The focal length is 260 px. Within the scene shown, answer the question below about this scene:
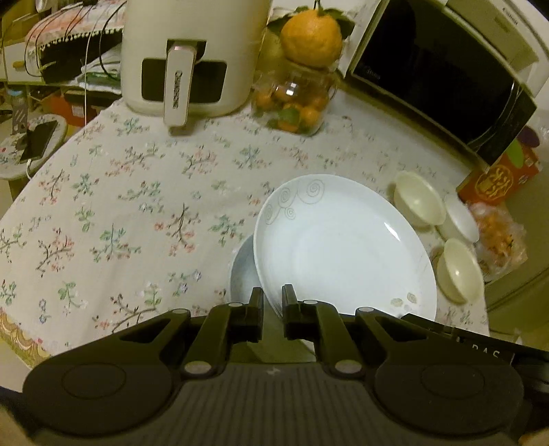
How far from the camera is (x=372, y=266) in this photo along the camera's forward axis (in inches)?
8.10

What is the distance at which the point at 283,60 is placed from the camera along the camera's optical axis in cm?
33.6

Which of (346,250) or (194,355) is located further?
(346,250)

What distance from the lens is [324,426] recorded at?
3.9 cm

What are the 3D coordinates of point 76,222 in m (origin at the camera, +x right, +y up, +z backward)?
(-0.218, 0.011, -0.222)

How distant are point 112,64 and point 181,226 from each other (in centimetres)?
67.5

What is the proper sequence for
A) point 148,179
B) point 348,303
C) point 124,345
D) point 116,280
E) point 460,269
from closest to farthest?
point 124,345, point 348,303, point 116,280, point 148,179, point 460,269

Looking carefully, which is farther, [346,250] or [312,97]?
[312,97]

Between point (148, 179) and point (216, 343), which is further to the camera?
point (148, 179)

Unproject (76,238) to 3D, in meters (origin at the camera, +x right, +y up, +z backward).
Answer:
(-0.209, -0.007, -0.213)

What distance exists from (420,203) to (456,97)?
0.259 meters

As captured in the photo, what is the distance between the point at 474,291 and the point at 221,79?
0.523 meters

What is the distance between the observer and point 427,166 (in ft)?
1.817

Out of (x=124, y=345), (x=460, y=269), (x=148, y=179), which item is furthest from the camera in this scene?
(x=460, y=269)

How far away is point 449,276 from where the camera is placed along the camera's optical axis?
0.293 meters

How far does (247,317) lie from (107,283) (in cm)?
17.8

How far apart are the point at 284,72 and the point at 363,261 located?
321 mm

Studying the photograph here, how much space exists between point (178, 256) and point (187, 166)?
12.9 centimetres

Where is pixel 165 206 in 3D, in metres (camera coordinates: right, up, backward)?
(-0.120, 0.029, -0.268)

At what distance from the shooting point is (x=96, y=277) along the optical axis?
202 millimetres

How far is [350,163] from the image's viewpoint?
42.3 centimetres

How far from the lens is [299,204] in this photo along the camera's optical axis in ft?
0.692

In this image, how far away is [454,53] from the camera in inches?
11.94
